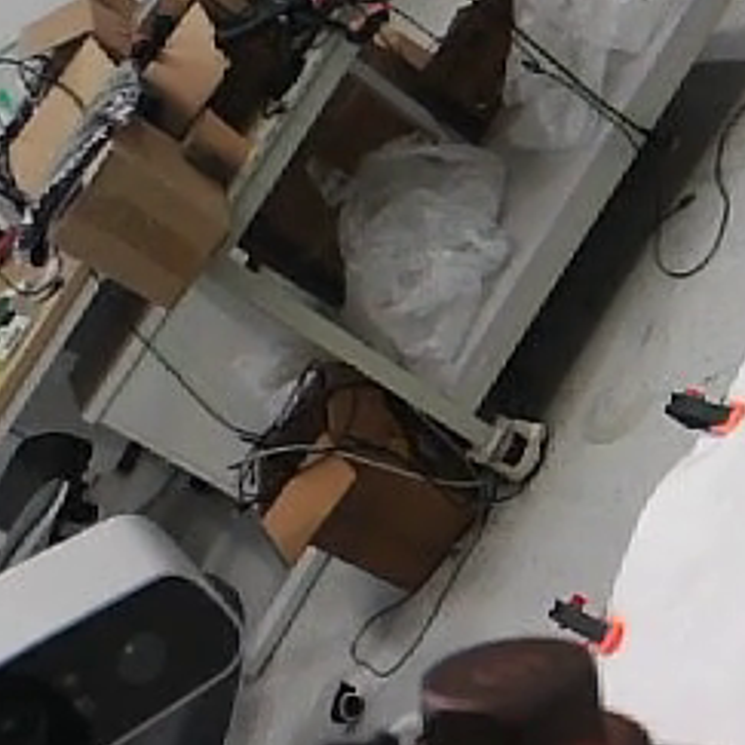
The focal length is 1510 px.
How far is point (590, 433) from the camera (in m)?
2.509
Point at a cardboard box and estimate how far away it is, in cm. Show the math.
Location: (145, 222)
Edges: (90, 177), (210, 258)
Span in pixels = √((210 - 90)² + (258 - 177)²) = 145 px
Real span ≈ 21.1 cm
Depth = focal length × real span / span in pixels = 1510 × 21.1 / 145 = 219.7 cm
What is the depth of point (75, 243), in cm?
224.3
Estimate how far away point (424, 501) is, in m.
2.632
